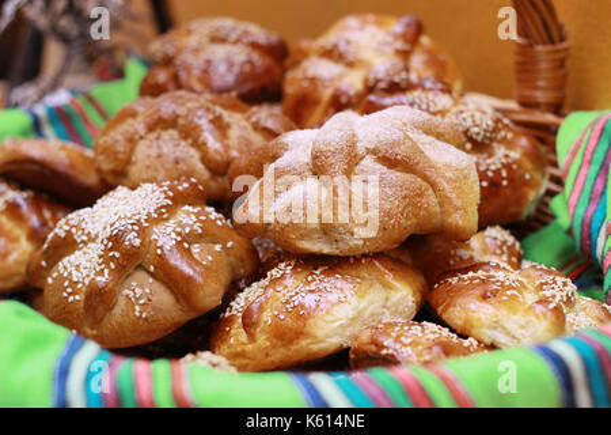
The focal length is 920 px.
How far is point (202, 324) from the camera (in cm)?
48.8
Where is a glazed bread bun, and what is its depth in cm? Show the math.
Pixel: (361, 185)
Endpoints: (239, 201), (475, 171)
Span in pixels = √((475 − 239)² + (201 − 171)²) = 238 px
Actual span ≈ 11.5 cm
Distance from the camera = focal length × actual span / span in pixels = 920 × 11.5 / 238 = 44.5 cm
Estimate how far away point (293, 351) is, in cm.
42.7
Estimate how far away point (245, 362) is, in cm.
43.8
